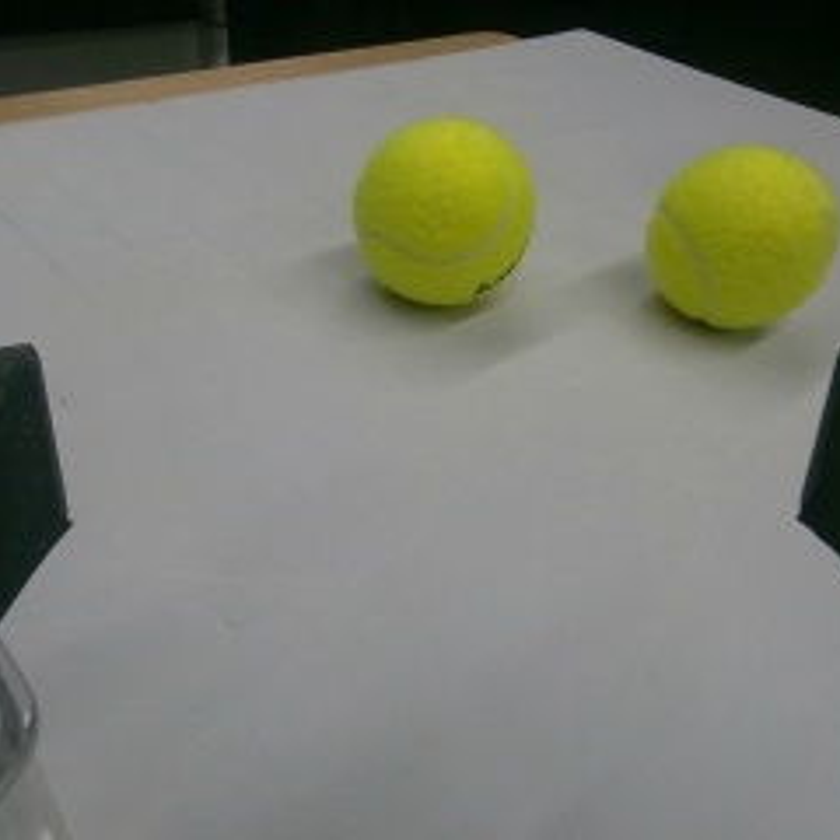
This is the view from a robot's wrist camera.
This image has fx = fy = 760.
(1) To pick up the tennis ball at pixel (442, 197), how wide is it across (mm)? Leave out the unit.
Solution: 63
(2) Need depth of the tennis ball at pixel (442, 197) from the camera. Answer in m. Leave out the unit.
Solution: 0.252
